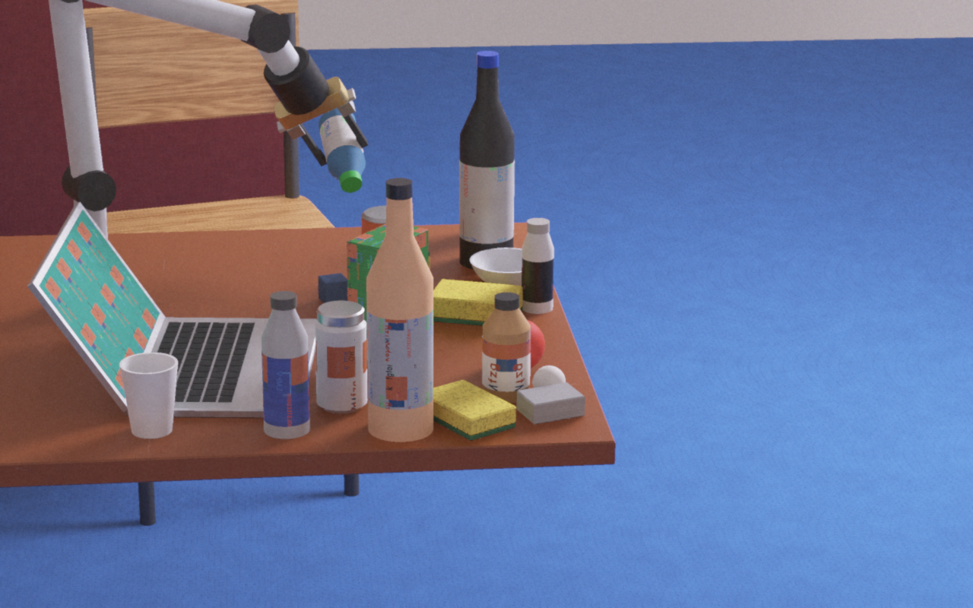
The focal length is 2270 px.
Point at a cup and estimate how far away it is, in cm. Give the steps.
Pixel: (150, 393)
Opposite edges: (148, 353), (148, 438)
Apparent span = 438 - 353 = 85 px
Actual span ~ 10.1 cm
Depth = focal length * actual span / apparent span = 2270 * 10.1 / 85 = 269.7 cm
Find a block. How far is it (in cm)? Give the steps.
Pixel: (550, 403)
Opposite edges: (517, 409), (584, 397)
Apparent span = sqrt((584 - 517)**2 + (409 - 397)**2) = 68 px
Actual span ~ 8.1 cm
Depth = focal length * actual span / apparent span = 2270 * 8.1 / 68 = 270.4 cm
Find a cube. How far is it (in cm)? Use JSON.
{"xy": [332, 287], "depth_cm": 301.6}
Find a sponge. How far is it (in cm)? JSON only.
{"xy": [467, 301], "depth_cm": 295.0}
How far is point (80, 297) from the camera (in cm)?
271.4
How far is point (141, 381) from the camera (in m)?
2.575
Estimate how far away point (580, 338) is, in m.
4.931
